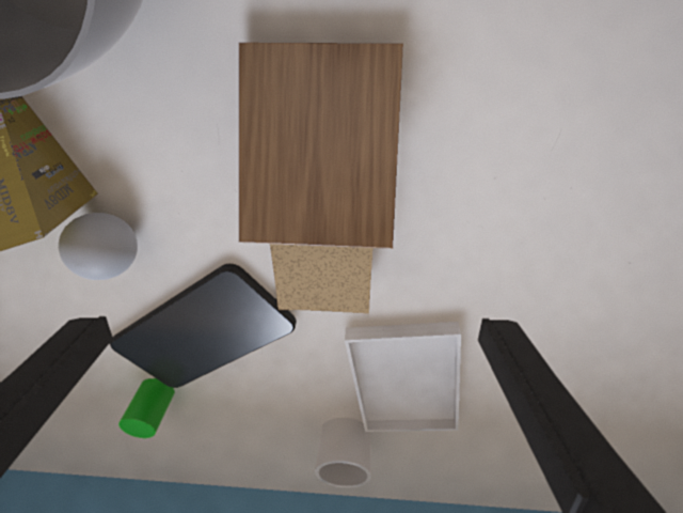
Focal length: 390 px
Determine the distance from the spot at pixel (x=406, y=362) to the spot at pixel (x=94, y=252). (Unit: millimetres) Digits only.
220
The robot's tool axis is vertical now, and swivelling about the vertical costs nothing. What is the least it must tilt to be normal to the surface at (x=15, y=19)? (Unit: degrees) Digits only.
65
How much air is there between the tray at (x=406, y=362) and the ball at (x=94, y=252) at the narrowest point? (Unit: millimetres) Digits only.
146
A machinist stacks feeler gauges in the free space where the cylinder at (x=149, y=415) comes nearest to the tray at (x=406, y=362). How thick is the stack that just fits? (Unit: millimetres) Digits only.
166
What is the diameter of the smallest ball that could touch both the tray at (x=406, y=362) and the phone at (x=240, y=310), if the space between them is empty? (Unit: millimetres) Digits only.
36
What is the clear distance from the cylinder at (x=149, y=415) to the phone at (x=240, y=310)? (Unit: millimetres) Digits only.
7
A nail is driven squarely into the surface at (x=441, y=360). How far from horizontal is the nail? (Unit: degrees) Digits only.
90
